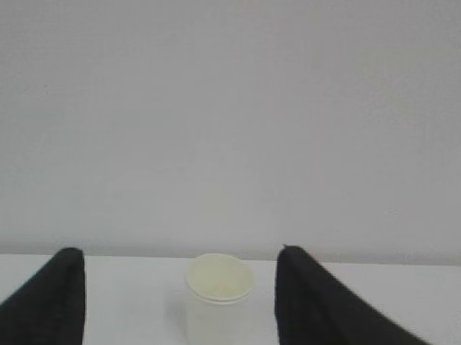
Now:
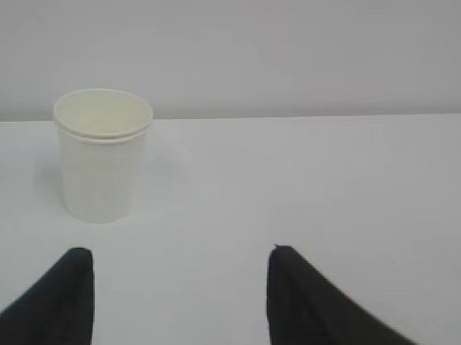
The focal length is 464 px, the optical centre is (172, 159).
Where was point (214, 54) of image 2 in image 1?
[309, 212]
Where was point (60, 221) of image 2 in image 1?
out of view
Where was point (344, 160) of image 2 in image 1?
[423, 316]
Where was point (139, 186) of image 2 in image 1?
[242, 326]
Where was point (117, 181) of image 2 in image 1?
[226, 329]
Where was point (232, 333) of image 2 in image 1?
out of view
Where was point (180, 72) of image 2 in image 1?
[280, 224]
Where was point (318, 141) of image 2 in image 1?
[402, 294]
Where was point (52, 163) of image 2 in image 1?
[177, 299]
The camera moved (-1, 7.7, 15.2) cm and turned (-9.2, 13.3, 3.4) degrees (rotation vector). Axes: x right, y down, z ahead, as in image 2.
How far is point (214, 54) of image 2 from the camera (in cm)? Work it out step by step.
Same point in image 1: (309, 212)
Lens distortion: small
Without the rotation = (309, 212) rotated by (9.2, -13.3, -3.4) degrees = (198, 132)
Disparity in y = 132 - 54 = 78 px
Pixels from centre = 132 - 159 = -27 px
Depth = (focal length * move down - pixels from centre * move ahead) / disparity = (464 * 7.7 - (-27) * 15.2) / 78 = (3572.8 - (-410.4)) / 78 = 3983.2 / 78 = 51.1 cm
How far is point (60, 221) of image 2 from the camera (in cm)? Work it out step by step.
Same point in image 1: out of view, so can't triangulate
Estimated depth ≈ 35.7 cm
